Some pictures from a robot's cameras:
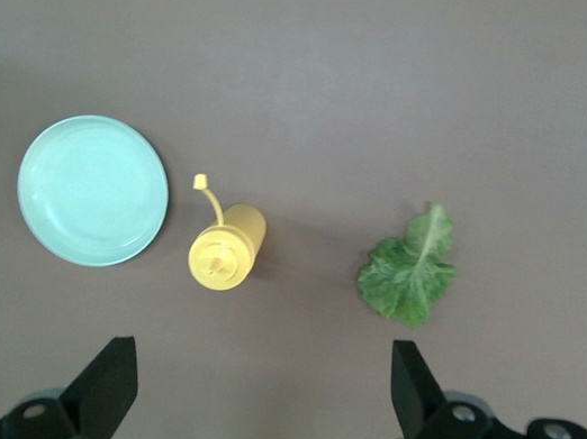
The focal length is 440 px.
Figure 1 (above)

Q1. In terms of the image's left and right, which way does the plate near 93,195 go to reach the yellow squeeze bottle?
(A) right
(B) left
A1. (A) right

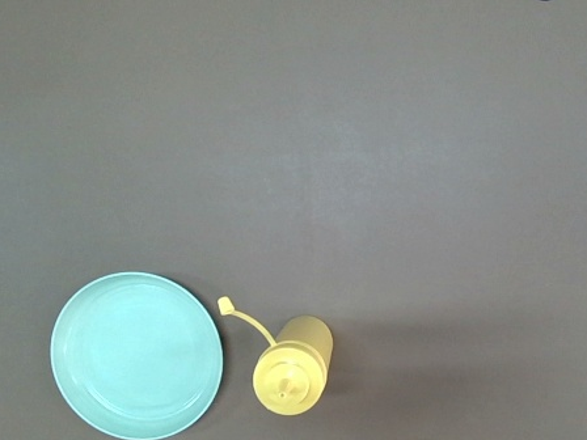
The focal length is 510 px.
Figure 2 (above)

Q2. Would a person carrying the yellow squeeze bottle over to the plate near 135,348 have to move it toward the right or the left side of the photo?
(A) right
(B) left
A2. (B) left

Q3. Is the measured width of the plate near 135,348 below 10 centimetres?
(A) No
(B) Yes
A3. (A) No

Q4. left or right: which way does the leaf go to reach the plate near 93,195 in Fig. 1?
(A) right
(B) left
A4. (B) left

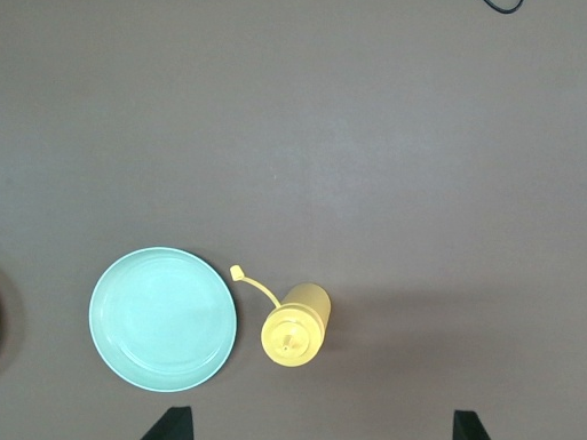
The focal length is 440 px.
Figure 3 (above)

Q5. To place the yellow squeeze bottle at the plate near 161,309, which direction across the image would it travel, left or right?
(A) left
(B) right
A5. (A) left

